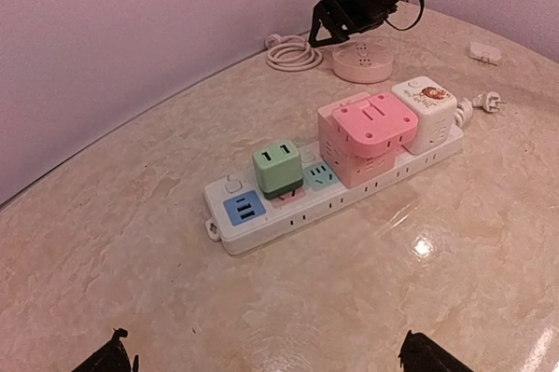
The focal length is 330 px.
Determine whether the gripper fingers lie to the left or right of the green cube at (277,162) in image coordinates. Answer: left
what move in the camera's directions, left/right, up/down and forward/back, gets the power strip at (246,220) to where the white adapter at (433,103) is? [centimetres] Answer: right by 18.0 centimeters, up by 11.2 centimeters and back by 2.6 centimeters
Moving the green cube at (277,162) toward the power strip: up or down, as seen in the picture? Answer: down
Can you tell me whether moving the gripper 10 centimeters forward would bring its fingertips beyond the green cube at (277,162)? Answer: no
